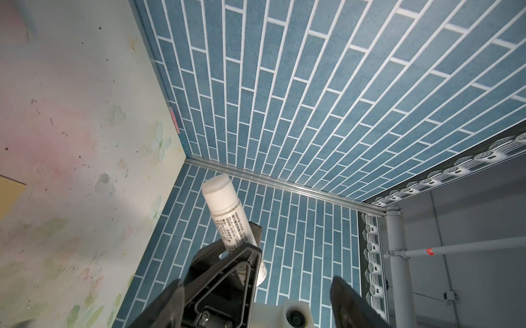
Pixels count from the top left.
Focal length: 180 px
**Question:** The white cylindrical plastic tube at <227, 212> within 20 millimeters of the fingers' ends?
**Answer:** No.

